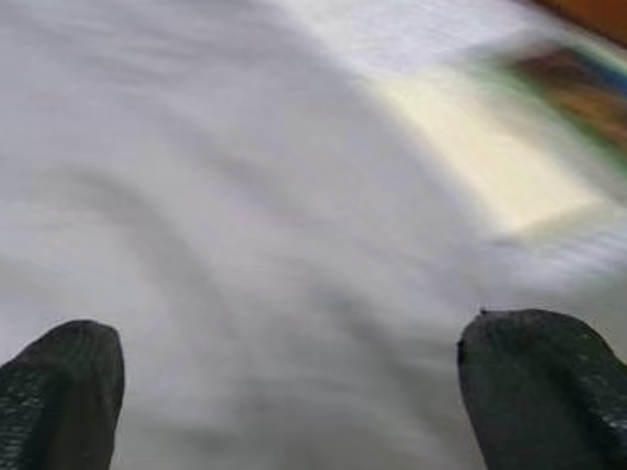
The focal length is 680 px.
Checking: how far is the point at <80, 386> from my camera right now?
around 7.4cm
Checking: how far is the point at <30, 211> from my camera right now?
around 38.1cm
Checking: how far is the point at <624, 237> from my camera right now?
around 52.3cm
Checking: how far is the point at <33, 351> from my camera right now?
around 8.0cm
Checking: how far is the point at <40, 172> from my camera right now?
around 40.6cm
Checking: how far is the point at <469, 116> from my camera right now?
around 56.5cm
